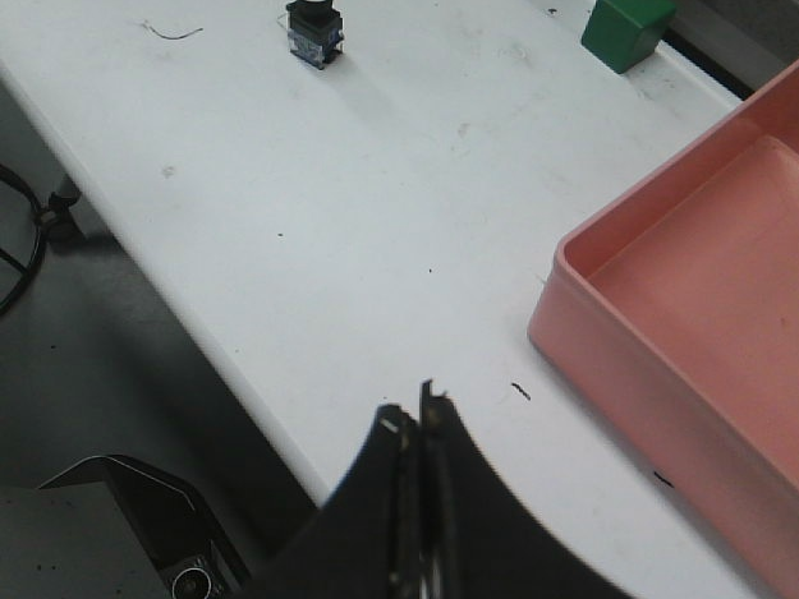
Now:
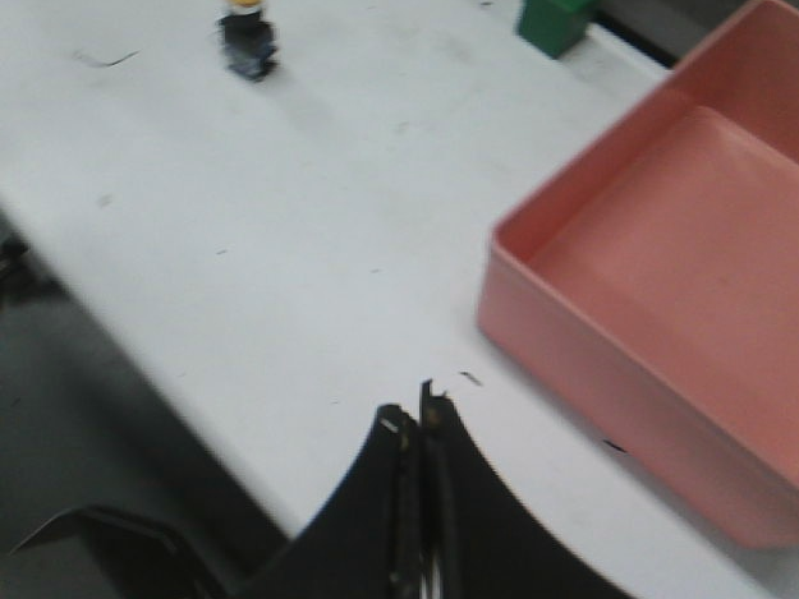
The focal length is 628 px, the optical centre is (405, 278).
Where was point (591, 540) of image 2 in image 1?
[624, 569]
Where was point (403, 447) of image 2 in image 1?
on the gripper
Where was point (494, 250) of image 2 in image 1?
[558, 262]
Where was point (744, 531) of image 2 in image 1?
[783, 579]
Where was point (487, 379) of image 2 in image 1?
[535, 393]
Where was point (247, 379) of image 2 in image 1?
[294, 365]
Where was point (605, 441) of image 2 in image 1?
[653, 472]
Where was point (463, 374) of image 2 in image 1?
[514, 386]
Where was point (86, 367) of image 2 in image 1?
[118, 325]
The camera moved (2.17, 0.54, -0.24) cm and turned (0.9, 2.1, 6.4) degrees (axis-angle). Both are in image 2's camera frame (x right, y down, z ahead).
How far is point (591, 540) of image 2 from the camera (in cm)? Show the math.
In image 1: (624, 569)
Lens distortion: small
Without the rotation = (624, 569) rotated by (-0.9, -2.1, -6.4) degrees = (631, 552)
Shift in x = 631 - 591 = 40 px
Pixels from centre = 631 - 405 = 226 px
Depth = (focal length · move right - pixels from centre · move ahead) / shift = (628 · 2.17 - 226 · (-0.24)) / 40 = (1362.76 - (-54.24)) / 40 = 1417 / 40 = 35.4 cm
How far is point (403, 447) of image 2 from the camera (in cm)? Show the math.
In image 1: it moves with the camera, so can't triangulate
Estimated depth ≈ 9.3 cm
